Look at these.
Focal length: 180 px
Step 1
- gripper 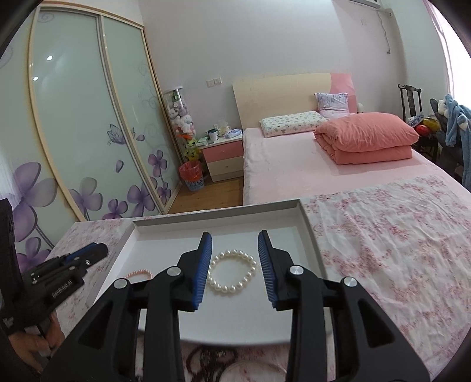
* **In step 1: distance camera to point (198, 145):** 187 centimeters
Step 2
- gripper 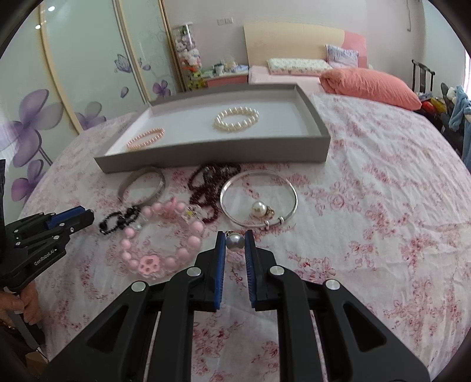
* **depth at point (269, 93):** 31 centimeters
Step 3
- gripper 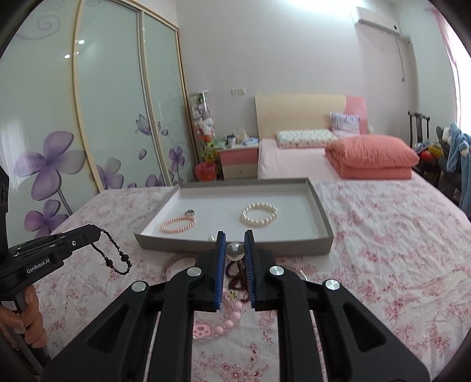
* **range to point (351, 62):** 153 centimeters
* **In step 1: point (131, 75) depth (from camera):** 131 centimeters
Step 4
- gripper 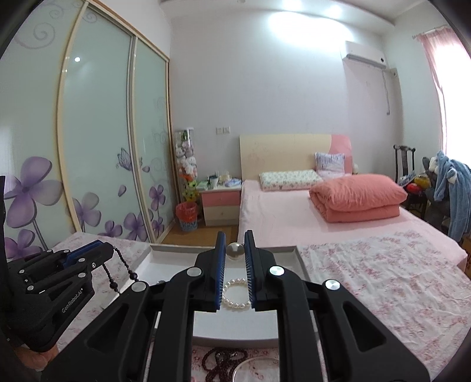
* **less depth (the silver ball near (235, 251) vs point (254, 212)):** the silver ball near (235, 251)
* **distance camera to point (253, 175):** 218 centimeters
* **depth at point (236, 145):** 218 centimeters
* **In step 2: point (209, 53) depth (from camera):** 169 centimeters
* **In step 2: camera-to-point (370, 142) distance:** 20 centimeters
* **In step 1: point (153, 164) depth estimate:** 167 centimeters
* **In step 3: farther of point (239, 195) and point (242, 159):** point (242, 159)
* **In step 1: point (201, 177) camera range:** 200 centimeters
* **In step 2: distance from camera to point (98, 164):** 22 centimeters
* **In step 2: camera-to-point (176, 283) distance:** 7 centimeters
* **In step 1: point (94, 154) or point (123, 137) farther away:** point (123, 137)
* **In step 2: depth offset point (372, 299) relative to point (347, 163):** -9 centimeters
